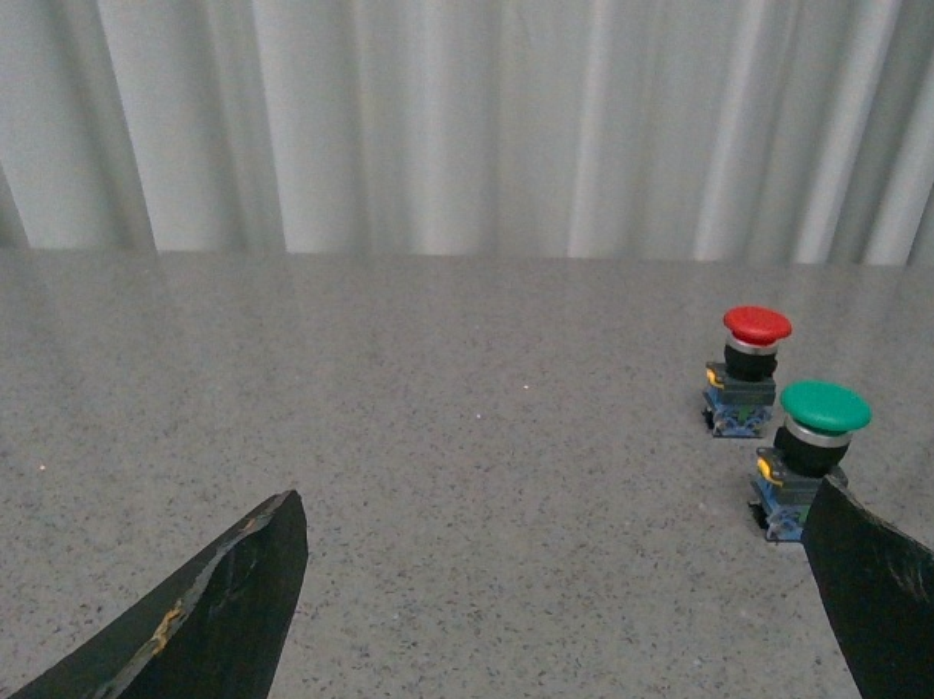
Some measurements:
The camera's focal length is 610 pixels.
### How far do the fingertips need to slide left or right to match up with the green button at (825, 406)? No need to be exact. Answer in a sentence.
The lateral shift required before the jaws line up with the green button at (825, 406) is 0.14 m to the right.

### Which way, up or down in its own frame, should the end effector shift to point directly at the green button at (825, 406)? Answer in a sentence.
In the gripper frame, the vertical direction toward the green button at (825, 406) is down.

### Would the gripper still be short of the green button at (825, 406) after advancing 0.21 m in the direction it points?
No.

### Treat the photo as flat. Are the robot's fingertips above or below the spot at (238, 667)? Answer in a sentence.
In the photo, the robot's fingertips are above the spot at (238, 667).

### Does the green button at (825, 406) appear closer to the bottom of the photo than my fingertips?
No.

